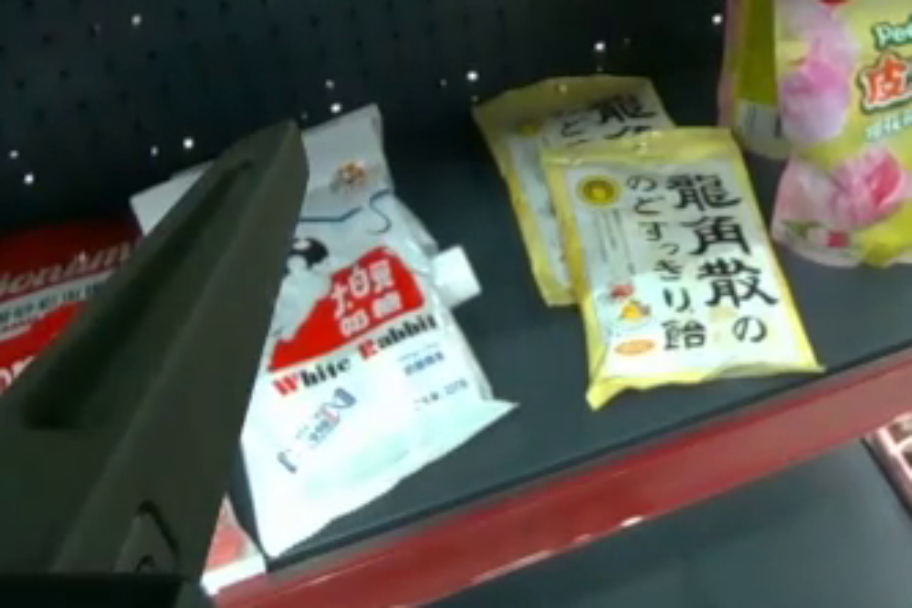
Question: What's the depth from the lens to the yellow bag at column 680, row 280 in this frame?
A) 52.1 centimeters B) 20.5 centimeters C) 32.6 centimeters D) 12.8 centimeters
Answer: A)

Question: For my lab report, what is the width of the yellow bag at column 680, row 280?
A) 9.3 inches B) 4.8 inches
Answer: B)

